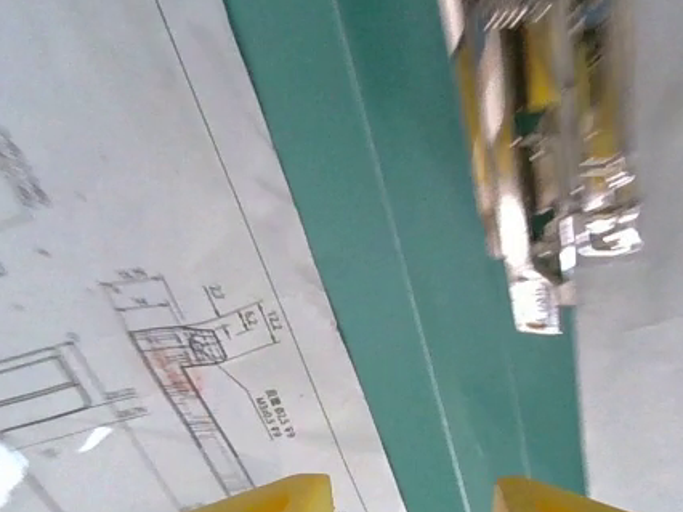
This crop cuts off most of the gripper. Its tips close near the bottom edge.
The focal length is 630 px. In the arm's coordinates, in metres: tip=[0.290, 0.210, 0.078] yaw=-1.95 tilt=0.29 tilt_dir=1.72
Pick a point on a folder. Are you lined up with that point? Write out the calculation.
Folder: pixel (375, 215)
Going straight down, the gripper lands at: (480, 280)
Error right in the image ≈ -0.023 m
Error up in the image ≈ 0.015 m
Image right, in the arm's axes = (cos(yaw), sin(yaw)) = (cos(-1.95), sin(-1.95)) = (-0.370, -0.929)
Image up, in the arm's axes = (-sin(yaw), cos(yaw)) = (0.929, -0.370)
Move = error right × image right + error up × image up = -0.023 × (-0.370, -0.929) + 0.015 × (0.929, -0.370) = (0.022, 0.016) m
Target = tip + move = (0.290, 0.210) + (0.022, 0.016) = (0.312, 0.226) m
Length of the move = √(0.022² + 0.016²) = 0.027 m
Lined up (within 0.02 m)? 0.027 ≥ 0.02, so no
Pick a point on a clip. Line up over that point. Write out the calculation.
Clip: pixel (536, 135)
Going straight down, the gripper lands at: (480, 280)
Error right in the image ≈ 0.009 m
Error up in the image ≈ 0.037 m
Image right, in the arm's axes = (cos(yaw), sin(yaw)) = (cos(-1.95), sin(-1.95)) = (-0.370, -0.929)
Image up, in the arm's axes = (-sin(yaw), cos(yaw)) = (0.929, -0.370)
Move = error right × image right + error up × image up = 0.009 × (-0.370, -0.929) + 0.037 × (0.929, -0.370) = (0.031, -0.022) m
Target = tip + move = (0.290, 0.210) + (0.031, -0.022) = (0.321, 0.188) m
Length of the move = √(0.031² + (-0.022)²) = 0.038 m
Already lined up (within 0.02 m)? 0.038 ≥ 0.02, so no
